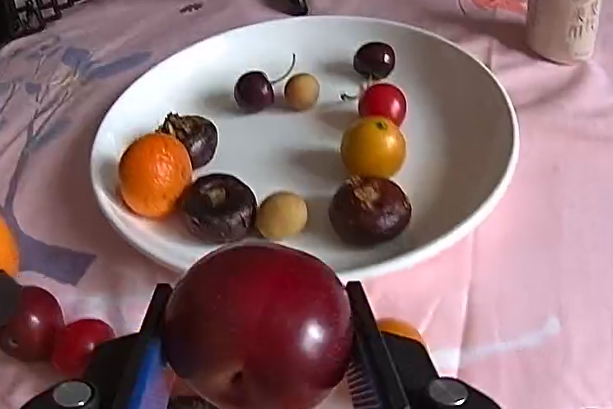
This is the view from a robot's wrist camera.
Query: Turning the picture 90 degrees anticlockwise into portrait, which half would hold the white oval plate at pixel x=459, y=127, the top or bottom?
Options: top | bottom
Result: top
Query: Which half of the picture (left or right) would you mask so that the part of the white oval plate at pixel x=459, y=127 disappears?
Options: left | right
Result: right
Query: Is a small leftward camera yaw a good way to centre the small red fruit at pixel x=74, y=343?
Options: no | yes
Result: yes
Query: If the robot was trying to centre the small red fruit at pixel x=74, y=343, did its aim overshoot to the right?
Options: no | yes
Result: yes
